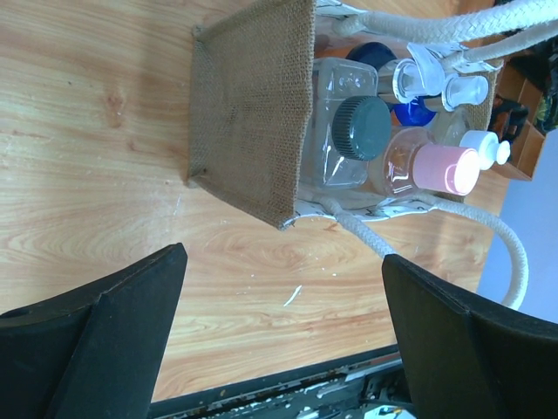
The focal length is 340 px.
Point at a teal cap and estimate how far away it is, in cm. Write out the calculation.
Pixel: (361, 127)
Endpoints: (361, 96), (361, 160)
Apparent size = 160 − 96 = 64 px
True size ≈ 3.4 cm
Distance = focal length × true size / apparent size = 340 × 3.4 / 64 = 18.1 cm
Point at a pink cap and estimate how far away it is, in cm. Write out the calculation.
Pixel: (442, 168)
Endpoints: (413, 165), (478, 173)
Apparent size = √((478 − 413)² + (173 − 165)²) = 65 px
True size ≈ 4.1 cm
Distance = focal length × true size / apparent size = 340 × 4.1 / 65 = 21.4 cm
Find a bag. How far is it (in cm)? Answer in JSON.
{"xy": [250, 93], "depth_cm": 23.3}
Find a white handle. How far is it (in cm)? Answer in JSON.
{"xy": [345, 218], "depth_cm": 22.0}
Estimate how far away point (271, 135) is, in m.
0.215
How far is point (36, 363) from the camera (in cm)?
6.1
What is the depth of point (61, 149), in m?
0.255
